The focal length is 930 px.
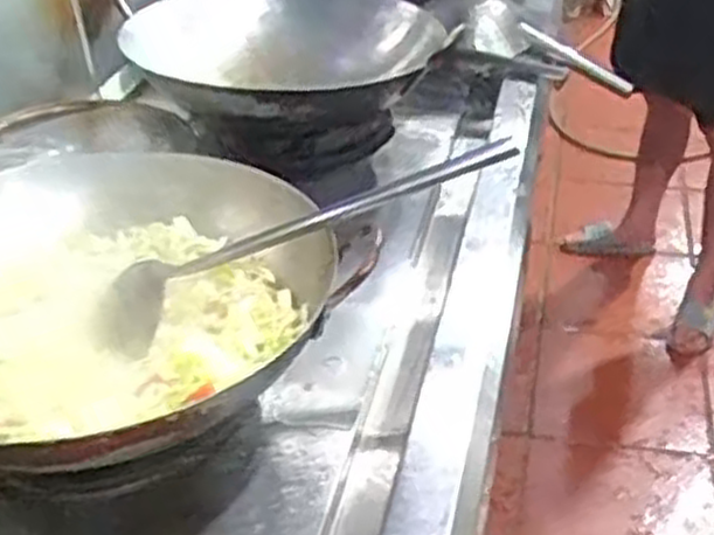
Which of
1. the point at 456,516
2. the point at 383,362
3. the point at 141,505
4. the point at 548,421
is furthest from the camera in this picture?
the point at 548,421

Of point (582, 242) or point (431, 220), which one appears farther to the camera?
point (582, 242)

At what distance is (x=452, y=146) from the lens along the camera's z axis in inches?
61.68

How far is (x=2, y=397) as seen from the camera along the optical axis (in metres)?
0.935

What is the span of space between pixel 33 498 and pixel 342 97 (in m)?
0.809

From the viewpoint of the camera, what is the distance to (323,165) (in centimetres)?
155.4

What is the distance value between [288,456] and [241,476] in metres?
0.052

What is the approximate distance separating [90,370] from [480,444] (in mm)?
406

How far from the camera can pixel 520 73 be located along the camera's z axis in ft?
5.558

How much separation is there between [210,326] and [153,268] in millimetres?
90

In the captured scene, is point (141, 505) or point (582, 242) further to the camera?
point (582, 242)

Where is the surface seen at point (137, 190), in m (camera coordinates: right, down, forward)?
(-0.269, -0.093, 1.179)

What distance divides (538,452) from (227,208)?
1162mm

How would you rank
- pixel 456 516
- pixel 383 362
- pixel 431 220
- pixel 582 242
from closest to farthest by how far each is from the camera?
pixel 456 516 → pixel 383 362 → pixel 431 220 → pixel 582 242

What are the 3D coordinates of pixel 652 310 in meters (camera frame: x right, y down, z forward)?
(0.815, 0.116, 2.499)

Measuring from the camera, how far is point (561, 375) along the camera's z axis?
7.514 ft

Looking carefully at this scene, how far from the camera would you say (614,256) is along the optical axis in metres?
2.681

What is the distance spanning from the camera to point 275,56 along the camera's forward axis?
5.639 ft

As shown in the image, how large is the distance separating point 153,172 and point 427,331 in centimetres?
39.5

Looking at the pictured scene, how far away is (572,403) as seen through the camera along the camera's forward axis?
2.204 metres

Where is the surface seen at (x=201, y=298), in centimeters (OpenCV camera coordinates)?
(-17.5, 3.6, 106.7)

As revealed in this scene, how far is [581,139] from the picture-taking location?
2.783m

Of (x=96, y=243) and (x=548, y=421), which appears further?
(x=548, y=421)
